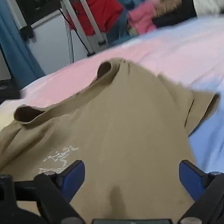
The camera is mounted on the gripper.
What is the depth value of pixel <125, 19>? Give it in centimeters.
134.2 cm
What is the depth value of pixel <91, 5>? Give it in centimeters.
121.2 cm
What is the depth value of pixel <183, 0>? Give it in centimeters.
101.1 cm
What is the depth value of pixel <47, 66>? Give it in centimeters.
187.9 cm
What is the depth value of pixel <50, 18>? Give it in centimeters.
166.4 cm
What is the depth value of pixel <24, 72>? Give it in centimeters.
183.3 cm
